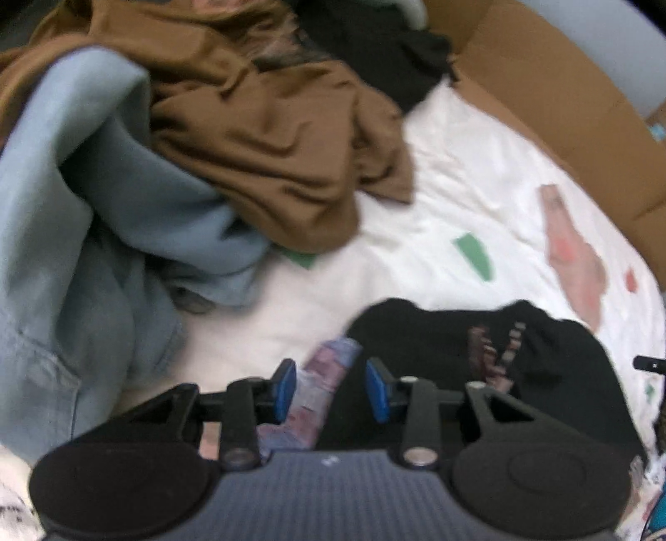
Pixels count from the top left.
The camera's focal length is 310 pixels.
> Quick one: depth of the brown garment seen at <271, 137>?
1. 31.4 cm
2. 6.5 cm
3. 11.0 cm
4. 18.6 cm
4.
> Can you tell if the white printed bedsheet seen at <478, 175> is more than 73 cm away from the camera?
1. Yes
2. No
2.
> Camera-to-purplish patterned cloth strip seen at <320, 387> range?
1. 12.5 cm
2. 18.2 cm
2.
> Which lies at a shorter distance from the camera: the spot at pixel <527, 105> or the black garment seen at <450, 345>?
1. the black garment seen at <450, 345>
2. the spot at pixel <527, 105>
1.
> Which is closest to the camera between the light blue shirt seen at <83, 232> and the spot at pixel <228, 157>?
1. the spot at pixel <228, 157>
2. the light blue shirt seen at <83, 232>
2.
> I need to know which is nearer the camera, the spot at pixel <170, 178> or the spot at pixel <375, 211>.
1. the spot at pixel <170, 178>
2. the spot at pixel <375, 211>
1.
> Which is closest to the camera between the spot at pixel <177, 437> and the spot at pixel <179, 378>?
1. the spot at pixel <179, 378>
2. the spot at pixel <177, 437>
2.
